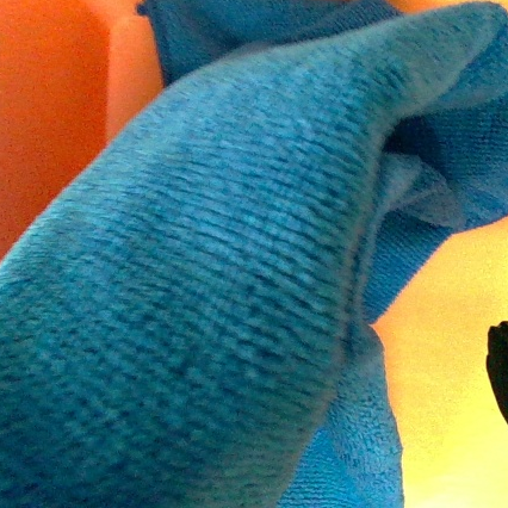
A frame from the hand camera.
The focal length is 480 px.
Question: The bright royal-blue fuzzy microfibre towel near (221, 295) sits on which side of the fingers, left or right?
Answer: left

